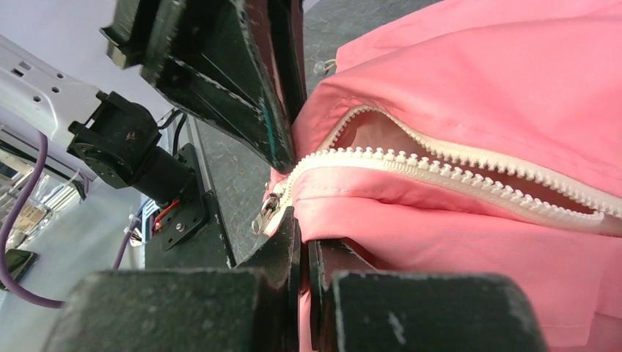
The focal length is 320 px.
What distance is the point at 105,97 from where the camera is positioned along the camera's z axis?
346mm

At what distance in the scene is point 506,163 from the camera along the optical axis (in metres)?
0.132

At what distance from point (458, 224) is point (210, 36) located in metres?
0.129

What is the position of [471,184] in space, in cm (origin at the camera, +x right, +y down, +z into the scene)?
(6.4, 0.3, 12.5)

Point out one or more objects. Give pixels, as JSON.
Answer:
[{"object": "slider", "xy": [267, 209]}]

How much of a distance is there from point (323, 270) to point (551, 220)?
0.359ft

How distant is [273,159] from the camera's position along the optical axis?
0.530ft

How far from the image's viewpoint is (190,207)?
0.403m

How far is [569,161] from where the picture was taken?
0.135m

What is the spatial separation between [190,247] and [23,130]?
1.645 ft

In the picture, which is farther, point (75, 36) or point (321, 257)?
point (75, 36)

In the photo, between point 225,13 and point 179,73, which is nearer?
point 225,13

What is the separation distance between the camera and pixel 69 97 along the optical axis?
1.064 feet

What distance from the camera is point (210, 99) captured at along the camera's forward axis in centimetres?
15.8

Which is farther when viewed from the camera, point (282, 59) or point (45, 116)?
point (45, 116)

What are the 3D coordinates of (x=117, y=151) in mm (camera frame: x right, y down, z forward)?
(-209, -28, 344)

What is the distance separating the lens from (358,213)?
0.370 ft

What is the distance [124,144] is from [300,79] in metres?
0.268
